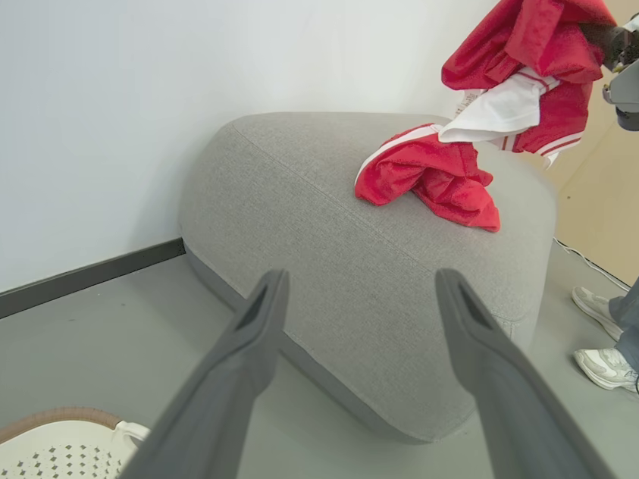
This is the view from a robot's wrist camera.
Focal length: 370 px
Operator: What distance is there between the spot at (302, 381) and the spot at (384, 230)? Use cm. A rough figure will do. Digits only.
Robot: 31
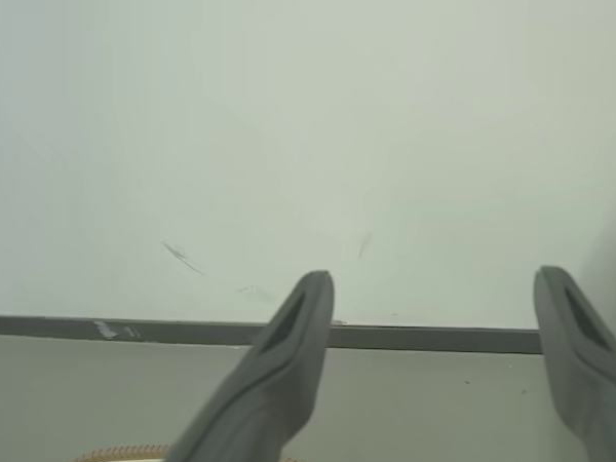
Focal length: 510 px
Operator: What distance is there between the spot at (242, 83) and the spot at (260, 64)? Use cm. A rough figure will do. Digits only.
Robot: 3
